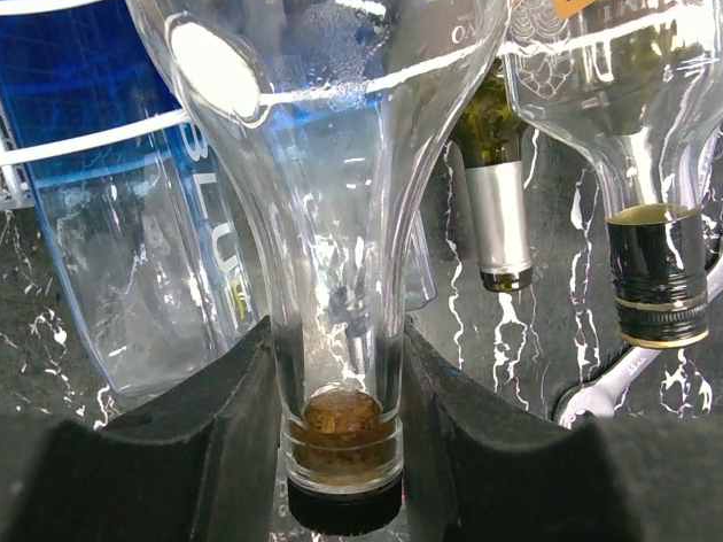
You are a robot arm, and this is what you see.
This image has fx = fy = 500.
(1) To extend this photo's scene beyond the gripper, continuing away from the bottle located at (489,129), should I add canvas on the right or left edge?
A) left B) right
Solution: A
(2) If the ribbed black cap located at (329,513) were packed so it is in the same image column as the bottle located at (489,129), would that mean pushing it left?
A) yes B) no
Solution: B
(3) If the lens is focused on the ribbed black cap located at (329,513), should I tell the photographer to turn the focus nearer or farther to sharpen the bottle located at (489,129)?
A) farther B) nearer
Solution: A
